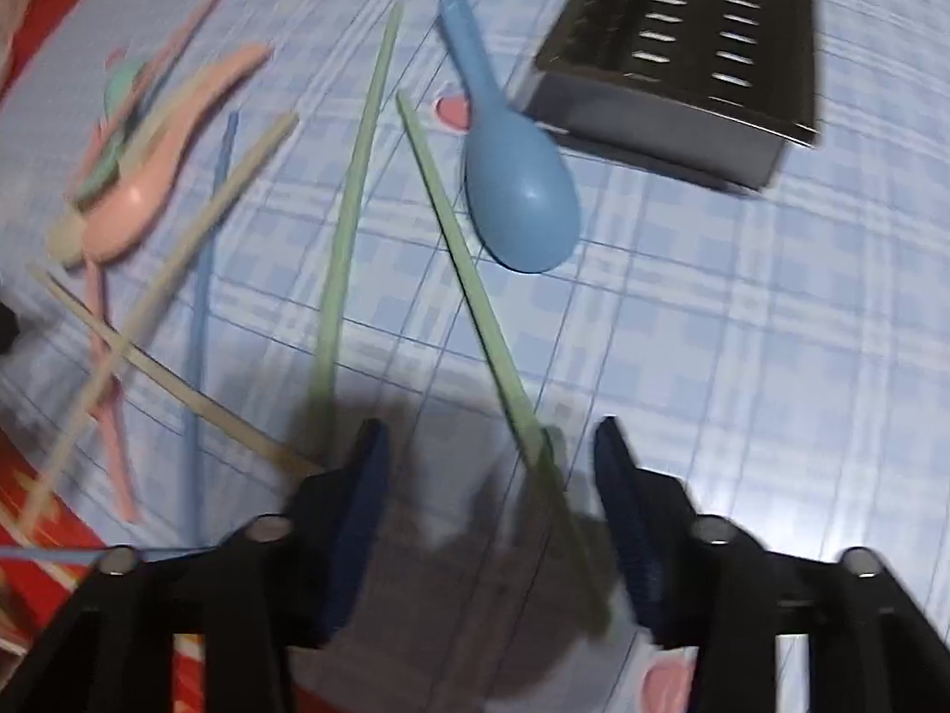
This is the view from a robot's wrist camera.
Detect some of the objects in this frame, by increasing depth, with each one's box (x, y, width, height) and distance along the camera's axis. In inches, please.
1. beige chopstick: [29, 263, 291, 217], 6.6 in
2. blue chopstick: [182, 111, 57, 436], 6.6 in
3. green chopstick: [305, 2, 97, 450], 6.7 in
4. pink chopstick: [85, 259, 52, 264], 7.2 in
5. pink spoon: [81, 45, 190, 218], 8.3 in
6. beige spoon: [45, 207, 41, 62], 8.4 in
7. green spoon: [69, 59, 74, 148], 9.9 in

